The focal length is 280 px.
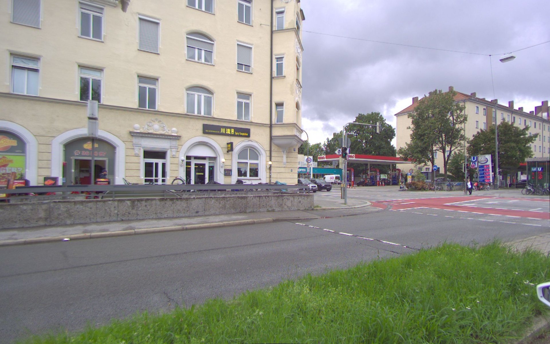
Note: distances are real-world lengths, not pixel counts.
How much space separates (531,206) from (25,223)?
21.9 m

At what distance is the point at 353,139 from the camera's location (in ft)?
257

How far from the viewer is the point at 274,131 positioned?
71.2ft

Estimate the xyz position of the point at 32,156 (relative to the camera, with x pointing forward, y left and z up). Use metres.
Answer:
(14.61, 12.69, 0.90)

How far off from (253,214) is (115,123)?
11136 millimetres

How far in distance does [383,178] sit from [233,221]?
182 feet

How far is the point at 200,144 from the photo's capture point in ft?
63.4

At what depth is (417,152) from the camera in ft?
127

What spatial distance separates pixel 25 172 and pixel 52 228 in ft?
31.3

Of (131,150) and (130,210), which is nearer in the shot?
(130,210)

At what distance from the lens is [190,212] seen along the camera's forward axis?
1051 cm

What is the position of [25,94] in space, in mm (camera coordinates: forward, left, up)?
(14411, 12883, 3902)

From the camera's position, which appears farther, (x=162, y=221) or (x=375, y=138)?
(x=375, y=138)

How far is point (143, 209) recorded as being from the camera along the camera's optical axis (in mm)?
9734

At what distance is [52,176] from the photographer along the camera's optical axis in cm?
1424

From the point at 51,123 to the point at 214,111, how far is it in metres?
9.01

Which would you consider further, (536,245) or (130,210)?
(130,210)

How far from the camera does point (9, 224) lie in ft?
26.1

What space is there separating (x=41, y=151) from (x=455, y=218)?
780 inches

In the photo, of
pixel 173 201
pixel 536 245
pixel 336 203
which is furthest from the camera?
pixel 336 203

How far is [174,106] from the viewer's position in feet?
59.8

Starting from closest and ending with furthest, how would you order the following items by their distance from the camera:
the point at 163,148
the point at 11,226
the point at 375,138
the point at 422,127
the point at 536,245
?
the point at 536,245, the point at 11,226, the point at 163,148, the point at 422,127, the point at 375,138

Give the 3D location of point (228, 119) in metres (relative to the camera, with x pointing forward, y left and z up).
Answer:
(20.07, 3.47, 3.73)
